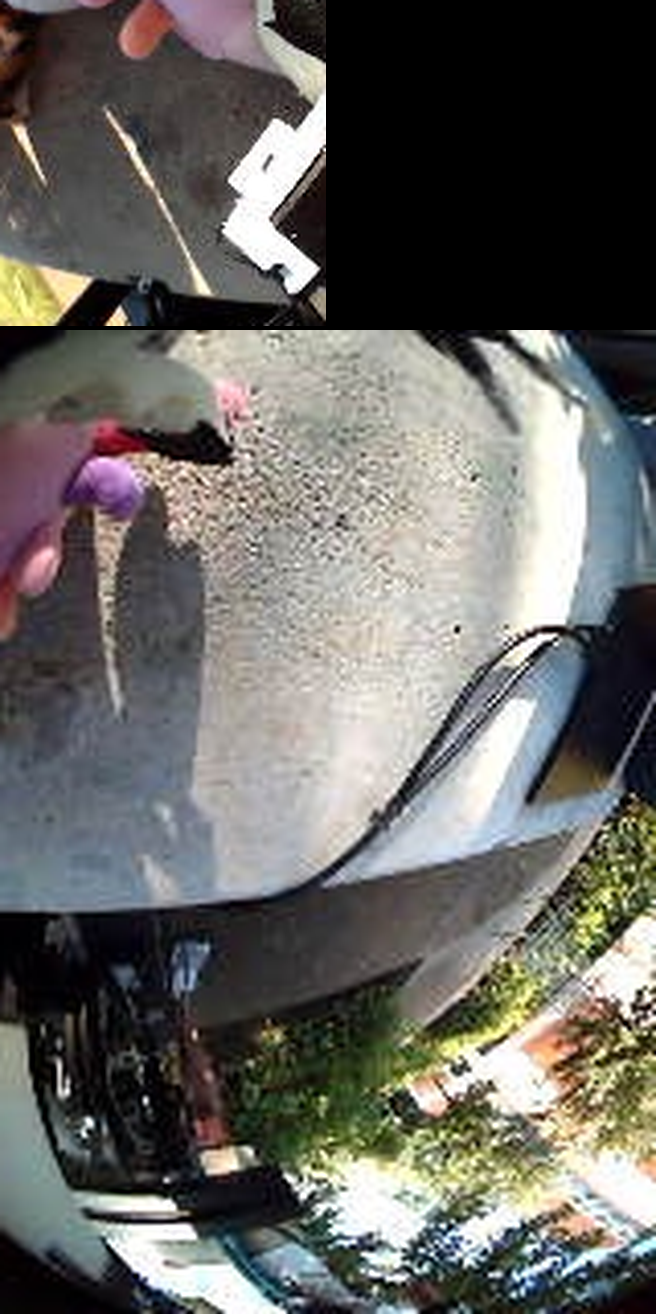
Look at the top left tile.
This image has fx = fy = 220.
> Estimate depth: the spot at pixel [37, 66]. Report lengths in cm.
14.1 cm
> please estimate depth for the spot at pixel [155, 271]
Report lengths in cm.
17.1 cm
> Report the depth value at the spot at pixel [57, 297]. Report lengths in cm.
141.7 cm
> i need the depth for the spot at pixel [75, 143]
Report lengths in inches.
6.0 in
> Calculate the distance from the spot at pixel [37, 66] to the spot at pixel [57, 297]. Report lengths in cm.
182.3 cm
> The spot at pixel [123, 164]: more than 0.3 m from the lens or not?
No
